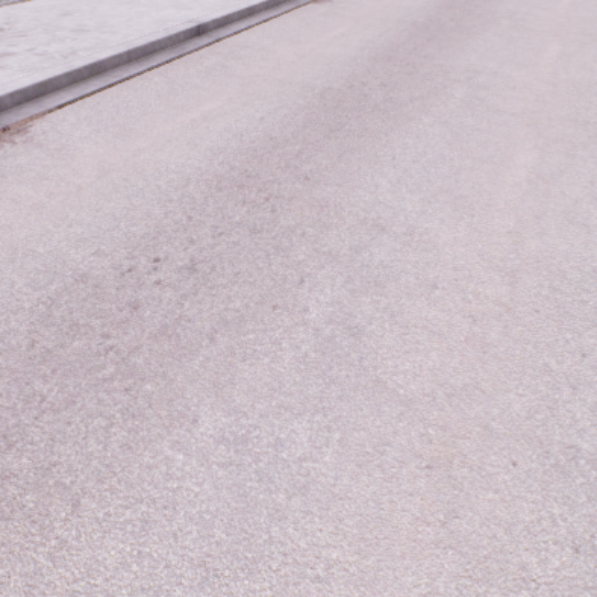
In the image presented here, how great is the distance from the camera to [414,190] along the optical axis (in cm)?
470

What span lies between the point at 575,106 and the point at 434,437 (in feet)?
19.0

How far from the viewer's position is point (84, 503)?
6.87 ft

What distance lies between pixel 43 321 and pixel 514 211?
3.89 meters

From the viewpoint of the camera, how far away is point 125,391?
2.61m

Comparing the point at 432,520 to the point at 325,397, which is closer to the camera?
the point at 432,520

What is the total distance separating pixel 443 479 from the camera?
2387 mm

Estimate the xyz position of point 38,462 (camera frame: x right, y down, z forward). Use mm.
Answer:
(-1291, 814, 2222)

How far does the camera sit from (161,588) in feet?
6.13

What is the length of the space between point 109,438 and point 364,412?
1344 mm

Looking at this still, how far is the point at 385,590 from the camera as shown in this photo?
1.97 metres

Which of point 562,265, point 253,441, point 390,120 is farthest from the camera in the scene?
point 390,120

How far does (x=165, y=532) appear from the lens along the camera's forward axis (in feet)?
6.69

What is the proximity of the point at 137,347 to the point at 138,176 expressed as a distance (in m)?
2.43

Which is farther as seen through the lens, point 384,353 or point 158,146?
point 158,146

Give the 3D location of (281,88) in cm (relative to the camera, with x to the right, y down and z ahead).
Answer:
(-30, -298, 699)

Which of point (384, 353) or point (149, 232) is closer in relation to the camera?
point (384, 353)

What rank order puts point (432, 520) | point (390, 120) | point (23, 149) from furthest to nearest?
point (390, 120)
point (23, 149)
point (432, 520)

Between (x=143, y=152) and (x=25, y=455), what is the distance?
376cm

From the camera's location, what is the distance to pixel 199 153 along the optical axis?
16.9 ft

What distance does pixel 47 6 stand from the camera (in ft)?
34.3

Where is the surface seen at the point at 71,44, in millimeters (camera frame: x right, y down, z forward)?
(-3816, -4250, 7738)

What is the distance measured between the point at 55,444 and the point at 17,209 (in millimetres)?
2680
